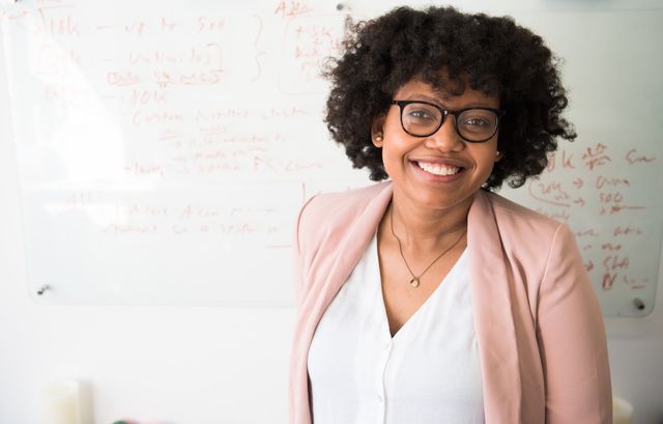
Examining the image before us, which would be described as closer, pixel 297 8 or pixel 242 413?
pixel 297 8

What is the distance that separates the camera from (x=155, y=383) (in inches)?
61.9

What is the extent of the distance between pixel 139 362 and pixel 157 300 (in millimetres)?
242

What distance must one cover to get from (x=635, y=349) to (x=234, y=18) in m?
1.55

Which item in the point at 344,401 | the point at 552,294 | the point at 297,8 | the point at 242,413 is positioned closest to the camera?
the point at 552,294

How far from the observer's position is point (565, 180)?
131 cm

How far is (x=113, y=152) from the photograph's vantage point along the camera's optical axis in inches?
56.0

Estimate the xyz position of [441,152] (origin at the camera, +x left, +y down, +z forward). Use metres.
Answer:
(-0.18, -0.10, 0.76)

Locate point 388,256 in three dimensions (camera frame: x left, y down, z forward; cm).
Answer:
(-12, 9, 93)

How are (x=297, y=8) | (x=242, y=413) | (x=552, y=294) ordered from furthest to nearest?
(x=242, y=413) > (x=297, y=8) > (x=552, y=294)

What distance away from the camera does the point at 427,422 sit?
2.62 ft

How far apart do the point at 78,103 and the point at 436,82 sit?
115 centimetres

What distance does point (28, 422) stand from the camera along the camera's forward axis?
5.45 feet

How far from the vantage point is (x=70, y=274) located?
59.7 inches

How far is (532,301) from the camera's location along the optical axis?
754 millimetres

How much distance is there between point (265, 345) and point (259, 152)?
63 centimetres

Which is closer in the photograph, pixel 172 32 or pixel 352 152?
pixel 352 152

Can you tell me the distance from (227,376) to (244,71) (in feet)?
3.24

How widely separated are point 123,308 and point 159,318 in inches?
4.9

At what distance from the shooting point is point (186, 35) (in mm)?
1341

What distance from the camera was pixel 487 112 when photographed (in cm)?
77

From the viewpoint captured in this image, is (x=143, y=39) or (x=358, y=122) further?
(x=143, y=39)

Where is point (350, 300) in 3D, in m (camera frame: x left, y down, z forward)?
(-0.04, 0.17, 0.89)
